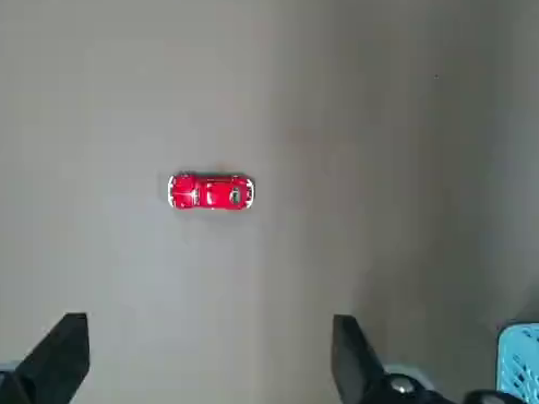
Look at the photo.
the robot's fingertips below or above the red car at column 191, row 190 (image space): Below.
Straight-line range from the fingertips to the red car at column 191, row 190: 16.5 inches.
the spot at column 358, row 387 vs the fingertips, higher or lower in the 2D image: Lower.
